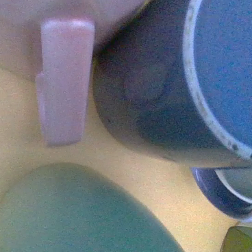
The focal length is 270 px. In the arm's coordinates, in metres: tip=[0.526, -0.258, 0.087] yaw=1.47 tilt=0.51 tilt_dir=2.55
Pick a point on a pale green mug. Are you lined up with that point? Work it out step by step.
Pale green mug: at (74, 225)
Where the gripper would land: (91, 240)
Offset right in the picture ~ -0.007 m
Offset up in the picture ~ 0.008 m
Picture right, in the arm's axes = (cos(yaw), sin(yaw)) = (cos(1.47), sin(1.47)) = (0.101, 0.995)
Picture up, in the arm's axes = (-sin(yaw), cos(yaw)) = (-0.995, 0.101)
Move = offset right * picture right + offset up * picture up = -0.007 * (0.101, 0.995) + 0.008 * (-0.995, 0.101) = (-0.009, -0.006) m
Target = tip + move = (0.526, -0.258) + (-0.009, -0.006) = (0.517, -0.264) m
Length of the move = sqrt((-0.009)**2 + (-0.006)**2) = 0.011 m
Lined up (within 0.02 m)? 0.011 < 0.02, so yes
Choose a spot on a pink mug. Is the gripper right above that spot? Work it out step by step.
Pink mug: at (16, 19)
Where the gripper would land: (91, 240)
Offset right in the picture ~ -0.024 m
Offset up in the picture ~ 0.068 m
Picture right, in the arm's axes = (cos(yaw), sin(yaw)) = (cos(1.47), sin(1.47)) = (0.101, 0.995)
Picture up, in the arm's axes = (-sin(yaw), cos(yaw)) = (-0.995, 0.101)
Move = offset right * picture right + offset up * picture up = -0.024 * (0.101, 0.995) + 0.068 * (-0.995, 0.101) = (-0.070, -0.017) m
Target = tip + move = (0.526, -0.258) + (-0.070, -0.017) = (0.456, -0.275) m
Length of the move = sqrt((-0.070)**2 + (-0.017)**2) = 0.072 m
Lined up (within 0.02 m)? 0.072 >= 0.02, so no
